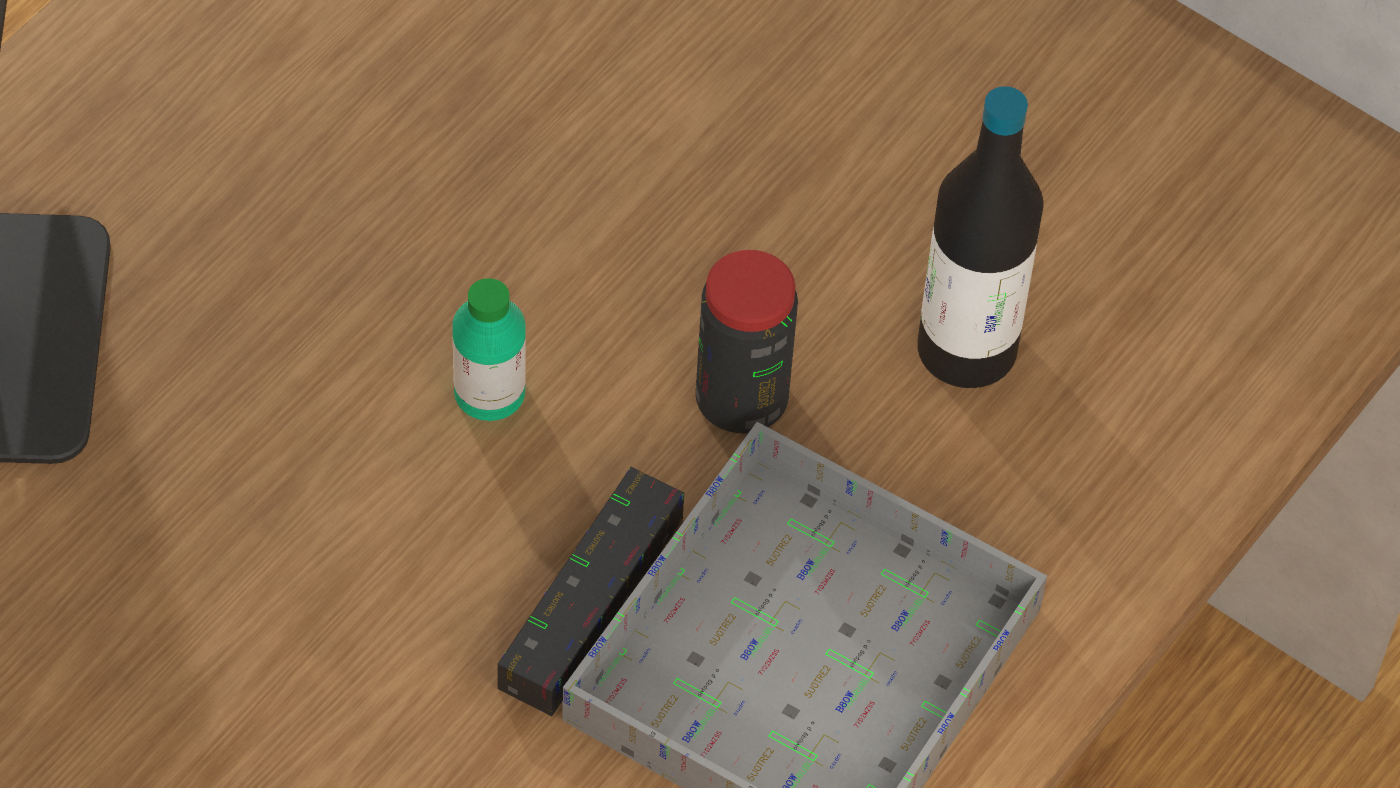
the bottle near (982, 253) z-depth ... 297 cm
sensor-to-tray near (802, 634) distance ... 299 cm
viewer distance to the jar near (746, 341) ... 298 cm
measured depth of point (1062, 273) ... 318 cm
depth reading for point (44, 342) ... 310 cm
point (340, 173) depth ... 321 cm
